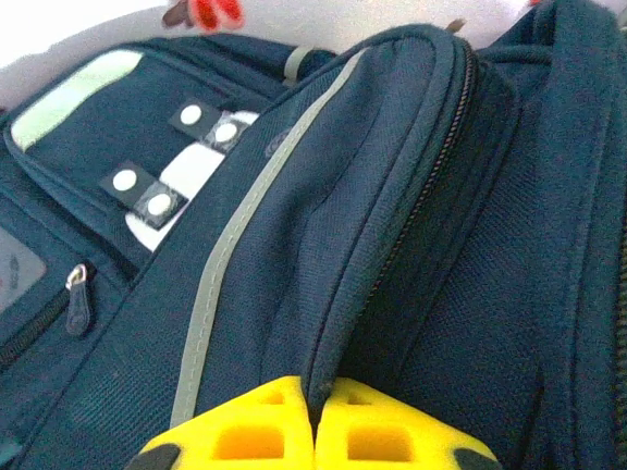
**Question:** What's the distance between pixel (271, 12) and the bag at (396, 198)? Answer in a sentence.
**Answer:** distance from pixel (271, 12) to the bag at (396, 198) is roughly 14.5in

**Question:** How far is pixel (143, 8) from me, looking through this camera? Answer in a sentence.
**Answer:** The camera depth at pixel (143, 8) is 13.7in.

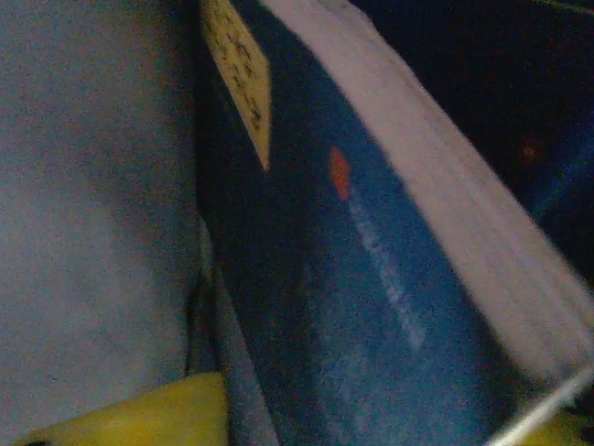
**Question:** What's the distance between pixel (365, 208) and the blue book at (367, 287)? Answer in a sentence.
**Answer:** distance from pixel (365, 208) to the blue book at (367, 287) is roughly 0.5in

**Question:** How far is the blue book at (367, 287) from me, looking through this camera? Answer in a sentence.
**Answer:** The camera depth at the blue book at (367, 287) is 2.8in.

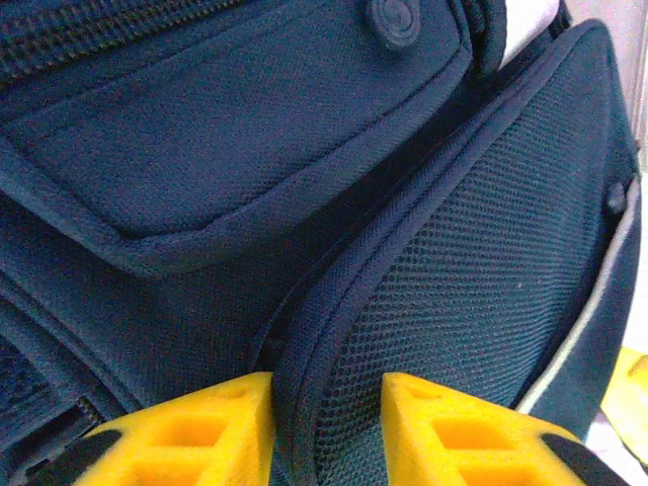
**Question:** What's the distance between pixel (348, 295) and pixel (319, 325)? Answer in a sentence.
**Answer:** distance from pixel (348, 295) to pixel (319, 325) is roughly 0.4in

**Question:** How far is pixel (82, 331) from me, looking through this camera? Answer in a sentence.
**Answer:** The camera depth at pixel (82, 331) is 2.9in.

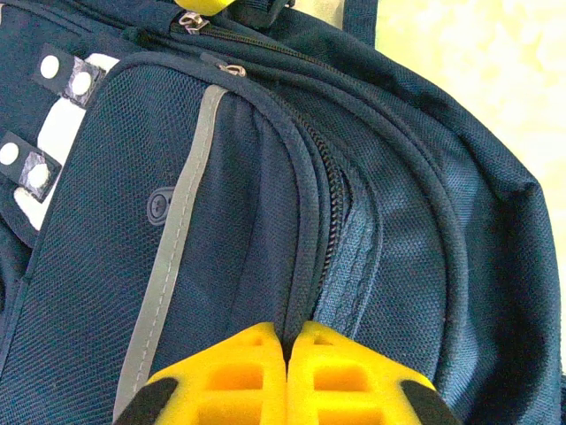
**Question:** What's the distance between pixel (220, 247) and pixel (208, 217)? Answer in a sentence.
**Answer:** distance from pixel (220, 247) to pixel (208, 217) is roughly 0.5in

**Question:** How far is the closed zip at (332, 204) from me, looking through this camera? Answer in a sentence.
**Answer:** The camera depth at the closed zip at (332, 204) is 3.8in.

